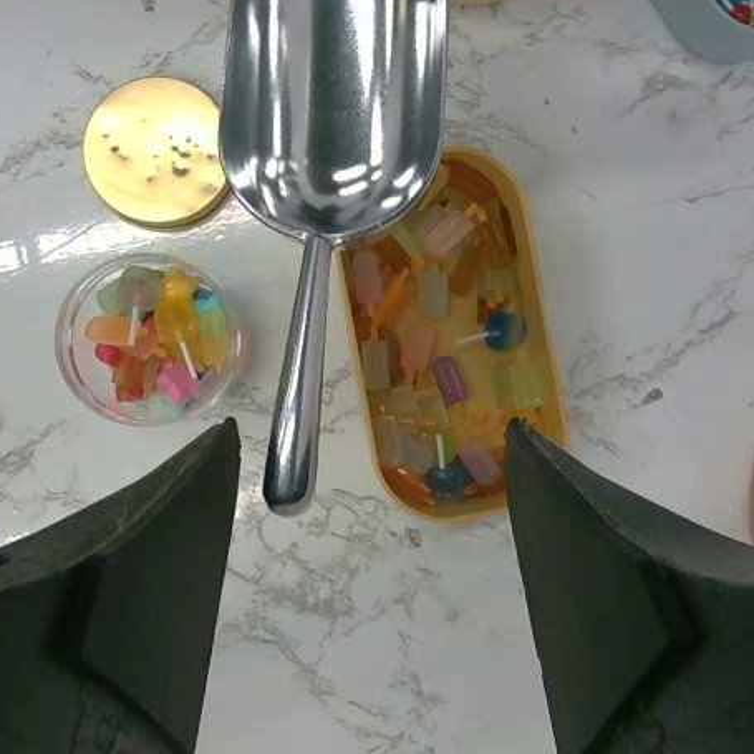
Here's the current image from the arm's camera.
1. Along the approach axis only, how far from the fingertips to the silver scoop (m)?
Around 0.074m to go.
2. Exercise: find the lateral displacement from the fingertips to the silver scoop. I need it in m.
Looks like 0.011m to the left.
